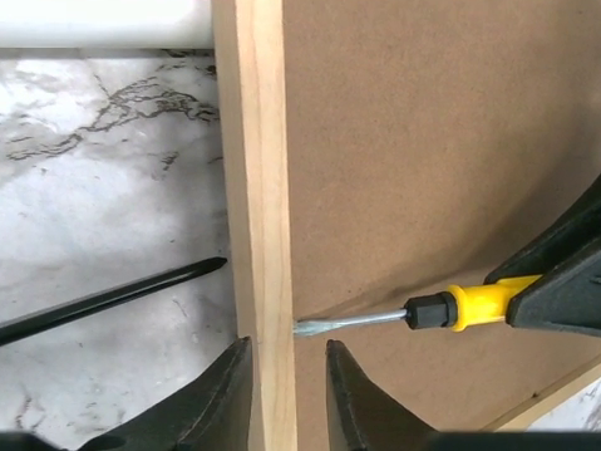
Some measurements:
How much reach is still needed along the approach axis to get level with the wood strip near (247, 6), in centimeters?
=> Approximately 6.4 cm.
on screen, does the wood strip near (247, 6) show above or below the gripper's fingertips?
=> Above.
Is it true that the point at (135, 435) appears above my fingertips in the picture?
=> No.
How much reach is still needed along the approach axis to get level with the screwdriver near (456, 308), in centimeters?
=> Approximately 3.9 cm.
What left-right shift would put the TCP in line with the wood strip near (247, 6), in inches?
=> Left: 0.4 in.
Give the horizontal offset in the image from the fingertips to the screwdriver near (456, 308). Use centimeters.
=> Right: 6.5 cm.
